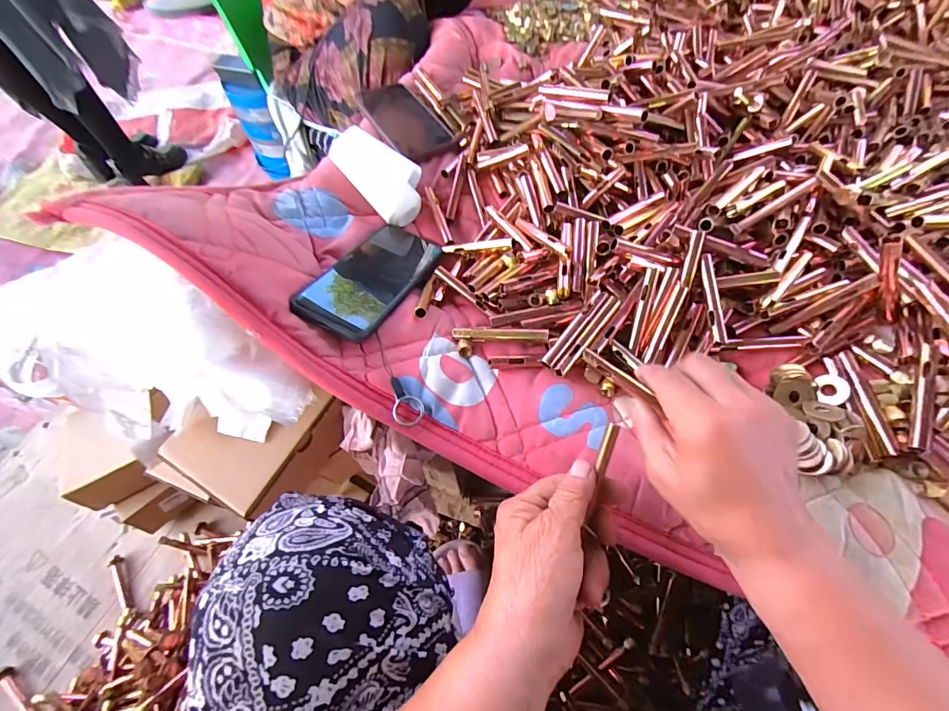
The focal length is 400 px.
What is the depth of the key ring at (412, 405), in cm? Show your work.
Edges: (391, 411), (425, 411)
Actual size ~ 2.8 cm
Size in the image = 425 - 391 = 34 px
Distance = focal length * actual size / size in the image = 400 * 2.8 / 34 = 32.9 cm
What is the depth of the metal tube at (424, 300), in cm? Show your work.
Edges: (435, 277), (418, 318)
Actual size ~ 4.3 cm
Size in the image = sqrt((435 - 418)**2 + (318 - 277)**2) = 44 px
Distance = focal length * actual size / size in the image = 400 * 4.3 / 44 = 39.1 cm
